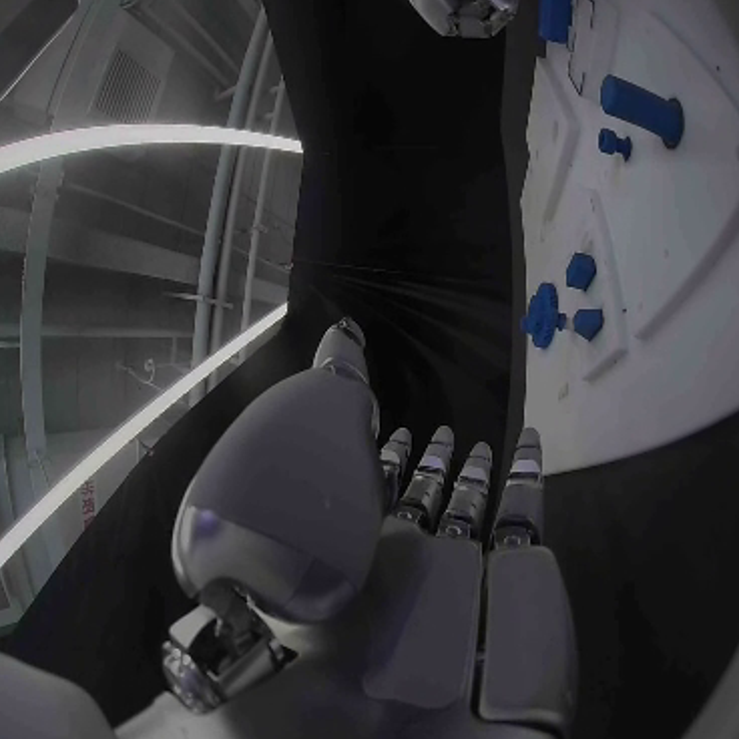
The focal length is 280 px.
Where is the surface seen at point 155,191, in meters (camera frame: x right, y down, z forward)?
(-1.789, -1.210, 1.626)

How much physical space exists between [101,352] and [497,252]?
9.717 feet

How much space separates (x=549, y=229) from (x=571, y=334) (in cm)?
12.8

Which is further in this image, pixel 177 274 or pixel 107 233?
pixel 177 274

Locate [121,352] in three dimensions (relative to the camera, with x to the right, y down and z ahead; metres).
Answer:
(-2.248, -0.097, 1.802)

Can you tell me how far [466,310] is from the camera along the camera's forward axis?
1.157 meters

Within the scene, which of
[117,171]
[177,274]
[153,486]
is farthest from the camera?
[177,274]

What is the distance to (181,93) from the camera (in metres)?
1.612

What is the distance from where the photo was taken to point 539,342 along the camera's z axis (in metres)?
0.279

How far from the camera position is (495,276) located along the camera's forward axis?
1.099 metres

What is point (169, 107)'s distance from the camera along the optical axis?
1.549 m

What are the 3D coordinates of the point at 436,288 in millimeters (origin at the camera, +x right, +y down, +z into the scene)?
(318, -300, 1228)

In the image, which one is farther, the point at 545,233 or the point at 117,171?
the point at 117,171

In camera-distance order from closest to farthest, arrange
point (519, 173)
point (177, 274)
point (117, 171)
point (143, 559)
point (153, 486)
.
point (519, 173) < point (143, 559) < point (153, 486) < point (117, 171) < point (177, 274)

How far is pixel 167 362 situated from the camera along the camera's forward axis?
7.312 ft

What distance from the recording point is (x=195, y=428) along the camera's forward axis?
0.959 metres

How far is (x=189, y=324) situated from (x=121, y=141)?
1.666 metres

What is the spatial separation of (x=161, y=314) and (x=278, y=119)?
207.8 centimetres

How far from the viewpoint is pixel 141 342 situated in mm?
1944

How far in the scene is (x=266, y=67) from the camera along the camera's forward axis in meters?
2.064

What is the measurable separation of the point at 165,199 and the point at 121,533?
87.67 inches

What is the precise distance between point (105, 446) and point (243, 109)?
2.661 m

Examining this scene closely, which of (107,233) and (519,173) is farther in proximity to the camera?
(107,233)
